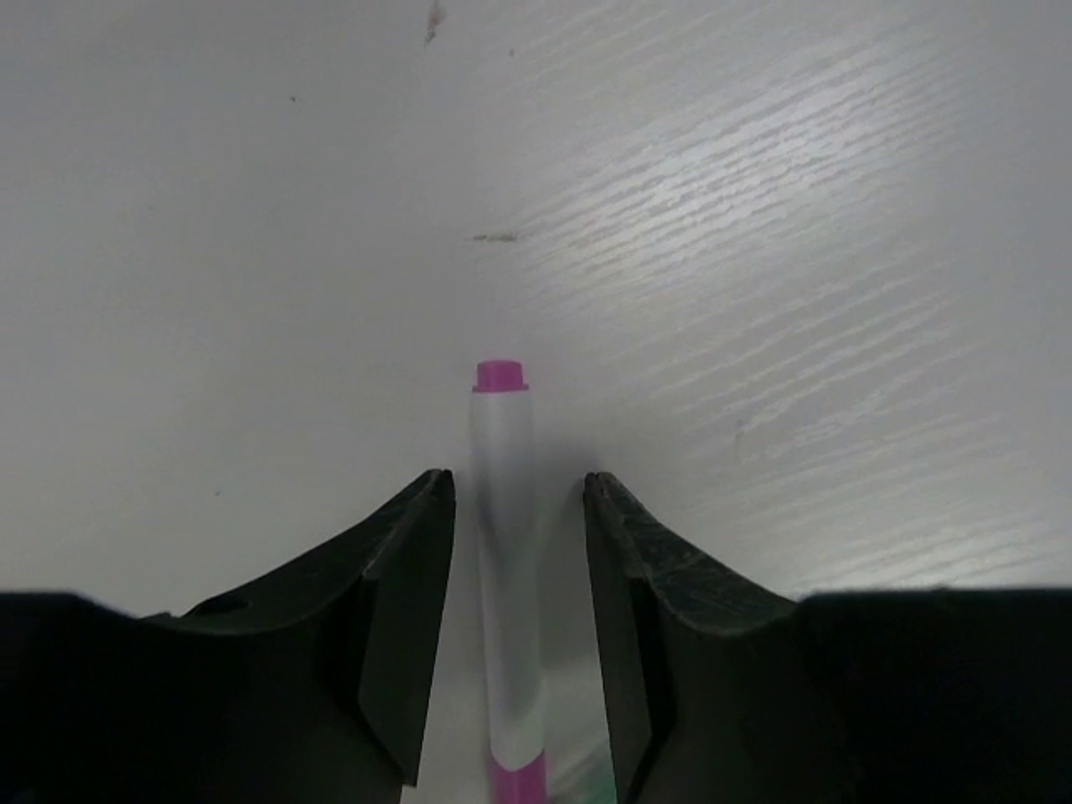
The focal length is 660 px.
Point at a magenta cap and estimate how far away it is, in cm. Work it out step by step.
Location: (496, 376)
Edges: (478, 376), (523, 376)
Span in the image = 523 − 478 = 45 px
Real span ≈ 1.0 cm
Depth = focal length × real span / span in the image = 660 × 1.0 / 45 = 14.7 cm
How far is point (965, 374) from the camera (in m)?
0.134
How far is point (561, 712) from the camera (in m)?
0.151
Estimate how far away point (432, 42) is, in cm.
14.3
